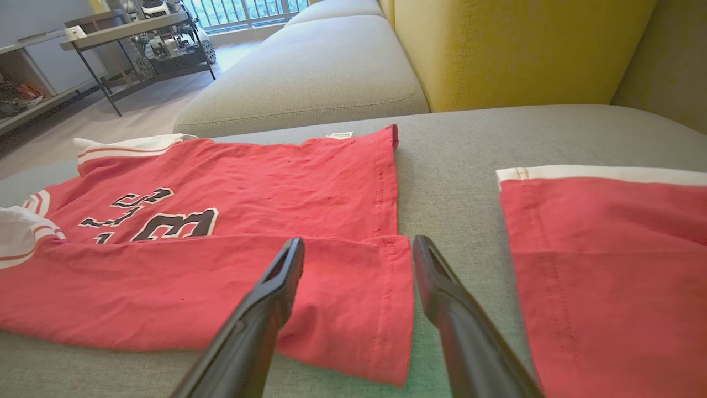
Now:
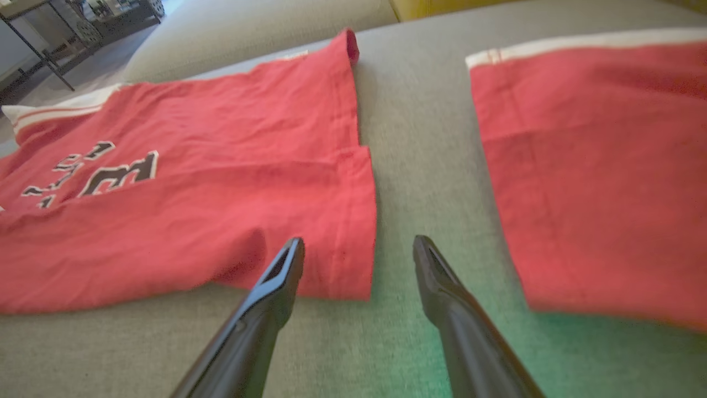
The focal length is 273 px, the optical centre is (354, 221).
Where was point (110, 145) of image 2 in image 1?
[170, 192]
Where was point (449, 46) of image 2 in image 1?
[477, 145]
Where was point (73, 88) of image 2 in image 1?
[120, 114]
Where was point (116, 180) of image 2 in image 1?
[172, 228]
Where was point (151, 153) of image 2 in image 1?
[210, 210]
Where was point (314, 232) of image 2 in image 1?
[359, 315]
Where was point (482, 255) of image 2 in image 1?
hidden
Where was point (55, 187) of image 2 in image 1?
[115, 224]
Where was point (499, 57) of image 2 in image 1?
[527, 176]
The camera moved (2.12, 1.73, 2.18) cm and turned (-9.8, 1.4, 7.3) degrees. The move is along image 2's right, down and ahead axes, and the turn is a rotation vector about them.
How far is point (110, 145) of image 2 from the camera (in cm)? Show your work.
In image 1: (170, 192)
Lens distortion: too large to triangulate
Depth by eye ≈ 22.3 cm
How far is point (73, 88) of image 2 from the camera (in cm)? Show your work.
In image 1: (120, 114)
Lens distortion: too large to triangulate
Depth by eye ≈ 160.3 cm
